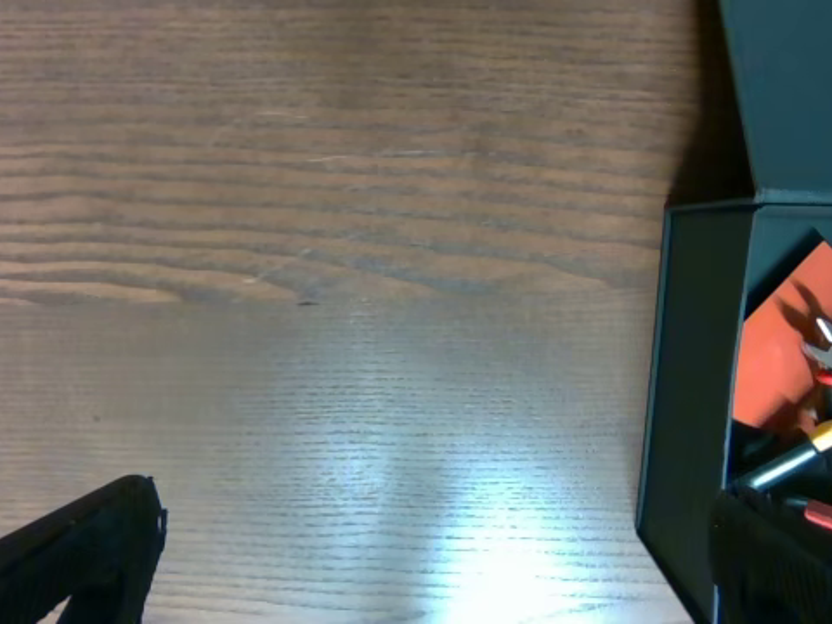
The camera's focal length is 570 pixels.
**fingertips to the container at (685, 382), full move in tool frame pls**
11.5 cm to the right, then 7.2 cm down, then 15.0 cm forward

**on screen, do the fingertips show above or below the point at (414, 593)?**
above

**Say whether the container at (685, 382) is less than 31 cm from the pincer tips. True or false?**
true

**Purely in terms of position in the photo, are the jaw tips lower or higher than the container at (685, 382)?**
lower

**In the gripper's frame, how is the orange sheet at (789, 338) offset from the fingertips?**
17.8 cm to the right, then 6.4 cm down, then 17.8 cm forward

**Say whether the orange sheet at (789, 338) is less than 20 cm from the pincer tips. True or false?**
false

